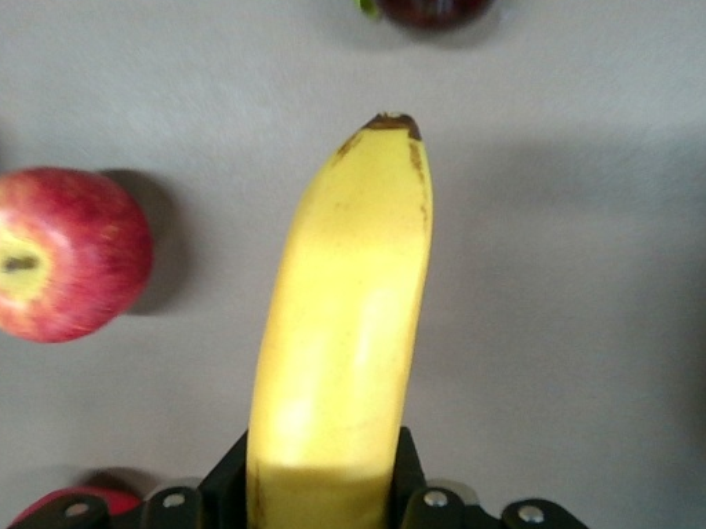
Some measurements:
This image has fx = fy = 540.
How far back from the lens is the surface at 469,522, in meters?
0.114 meters.
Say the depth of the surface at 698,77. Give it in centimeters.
Around 23.3 centimeters.
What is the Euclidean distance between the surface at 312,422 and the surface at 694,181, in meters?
Straight line: 0.221 meters.
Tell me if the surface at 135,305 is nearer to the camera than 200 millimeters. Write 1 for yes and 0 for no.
0
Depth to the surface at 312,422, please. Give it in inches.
Estimated at 4.6 inches.
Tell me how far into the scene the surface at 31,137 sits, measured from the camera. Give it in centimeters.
It's roughly 25.9 centimeters from the lens.
